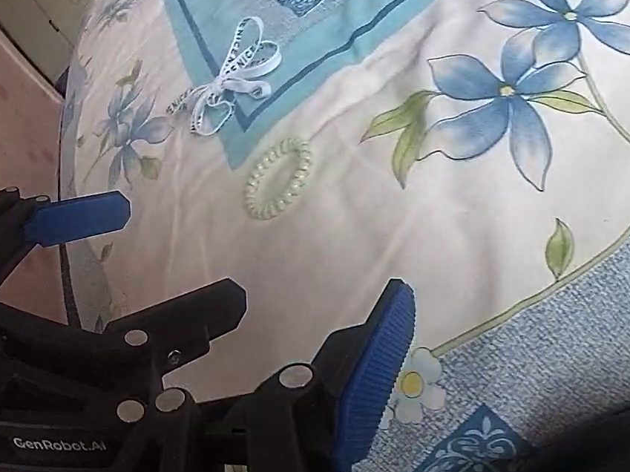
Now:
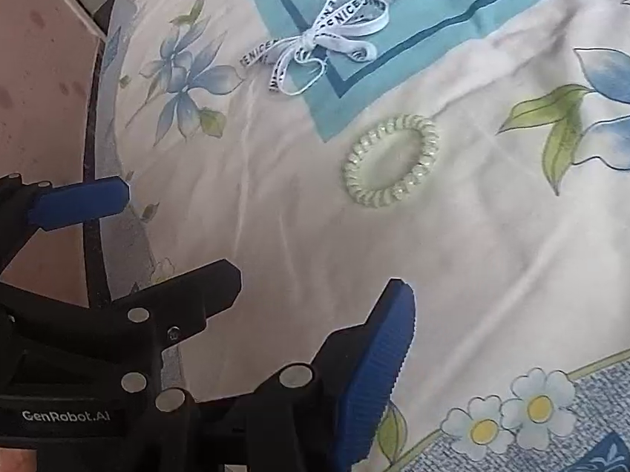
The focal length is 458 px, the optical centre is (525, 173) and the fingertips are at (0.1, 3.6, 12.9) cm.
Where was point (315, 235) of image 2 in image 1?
[224, 251]
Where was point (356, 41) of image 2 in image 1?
[255, 81]
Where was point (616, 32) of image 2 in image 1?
[466, 38]
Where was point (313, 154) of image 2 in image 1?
[224, 183]
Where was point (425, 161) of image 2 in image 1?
[300, 175]
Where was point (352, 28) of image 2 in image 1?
[251, 71]
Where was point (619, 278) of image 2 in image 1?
[466, 258]
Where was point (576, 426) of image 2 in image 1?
[447, 400]
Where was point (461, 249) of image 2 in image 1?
[328, 245]
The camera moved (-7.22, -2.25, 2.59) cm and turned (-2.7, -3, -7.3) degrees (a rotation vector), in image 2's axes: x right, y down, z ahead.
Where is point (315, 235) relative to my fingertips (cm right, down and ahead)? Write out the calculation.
Match in image 1: (224, 251)
Lens distortion: too large to triangulate
Depth by eye ~ 24.8 cm
Right of the camera ~ -12.4 cm
Down from the camera ~ 3.7 cm
From the fingertips = (right, down, depth) - fingertips = (-12.4, 3.7, 24.8) - (0.1, 3.6, 12.9) = (-12.5, 0.1, 11.9) cm
Between the fingers? no
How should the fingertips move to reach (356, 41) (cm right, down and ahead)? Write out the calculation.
Match in image 1: (255, 81)
Lens distortion: too large to triangulate
Depth by eye ~ 31.0 cm
Right of the camera ~ -12.4 cm
Down from the camera ~ -9.7 cm
From the fingertips = (right, down, depth) - fingertips = (-12.4, -9.7, 31.0) - (0.1, 3.6, 12.9) = (-12.5, -13.3, 18.1) cm
Between the fingers? no
